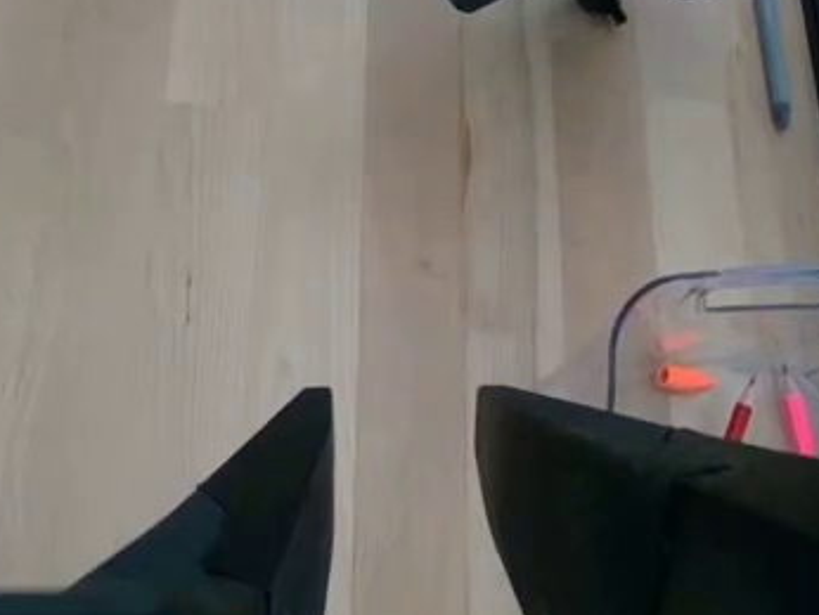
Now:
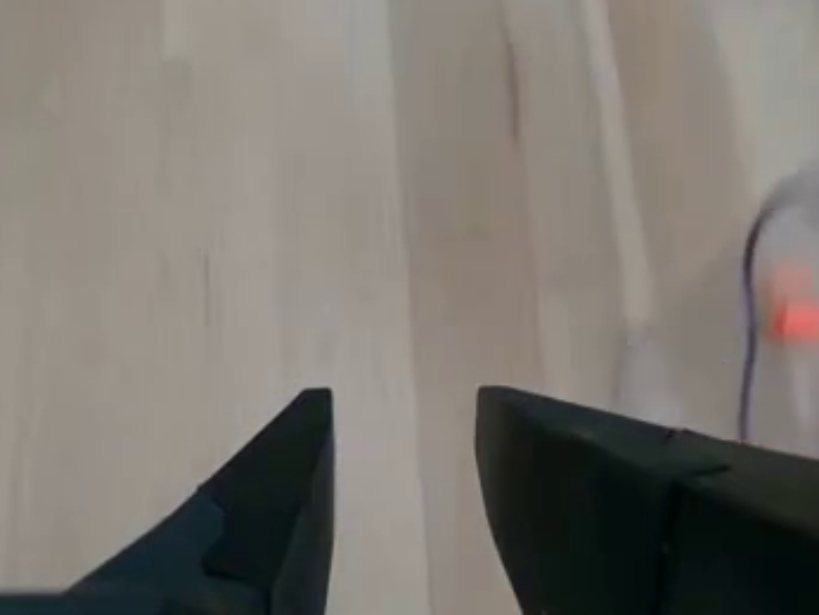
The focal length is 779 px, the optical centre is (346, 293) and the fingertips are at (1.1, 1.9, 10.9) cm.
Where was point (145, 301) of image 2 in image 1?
[134, 309]
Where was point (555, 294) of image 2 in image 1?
[482, 335]
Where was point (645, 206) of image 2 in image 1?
[563, 271]
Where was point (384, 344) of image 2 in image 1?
[335, 363]
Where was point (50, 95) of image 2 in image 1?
[66, 123]
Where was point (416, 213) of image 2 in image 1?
[373, 254]
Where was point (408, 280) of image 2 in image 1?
[360, 309]
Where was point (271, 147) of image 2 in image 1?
[254, 186]
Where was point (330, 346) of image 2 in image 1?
[289, 361]
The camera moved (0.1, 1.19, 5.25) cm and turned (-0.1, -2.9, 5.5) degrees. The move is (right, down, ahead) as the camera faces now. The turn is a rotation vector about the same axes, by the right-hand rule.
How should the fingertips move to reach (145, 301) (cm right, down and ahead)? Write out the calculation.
In image 1: (134, 309)
Lens distortion: small
With the camera's turn undone = (134, 309) rotated by (0.1, 2.9, -5.5) degrees = (178, 326)
Parallax in x = 178 - 145 = 33 px
Pixels from centre = 178 - 346 = -168 px
Depth = (focal length × move right - pixels from centre × move ahead) / parallax = (779 × 0.1 - (-168) × 5.25) / 33 = (77.9 - (-882)) / 33 = 959.9 / 33 = 29.1 cm
Right of the camera = (x - centre x) × depth / focal length = (145 - 346) × 29.1 / 779 = -7.5 cm
Down from the camera = (y - centre y) × depth / focal length = (301 - 293) × 29.1 / 779 = 0.3 cm
From the fingertips = (right, down, depth) - fingertips = (-7.5, 0.3, 29.1) - (1.1, 1.9, 10.9) = (-8.6, -1.6, 18.2) cm
Is that point where the fingertips would close? no
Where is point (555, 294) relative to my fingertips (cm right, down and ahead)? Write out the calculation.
In image 1: (482, 335)
Lens distortion: small
With the camera's turn undone = (482, 335) rotated by (0.1, 2.9, -5.5) degrees = (526, 319)
Parallax in x = 526 - 555 = -29 px
Pixels from centre = 526 - 346 = 180 px
Depth = (focal length × move right - pixels from centre × move ahead) / parallax = (779 × 0.1 - 180 × 5.25) / (-29) = (77.9 - 945) / (-29) = -867.1 / (-29) = 29.9 cm
Right of the camera = (x - centre x) × depth / focal length = (555 - 346) × 29.9 / 779 = 8.0 cm
Down from the camera = (y - centre y) × depth / focal length = (294 - 293) × 29.9 / 779 = 0.0 cm
From the fingertips = (right, down, depth) - fingertips = (8.0, 0.0, 29.9) - (1.1, 1.9, 10.9) = (6.9, -1.9, 19.0) cm
Is that point where the fingertips would close? no
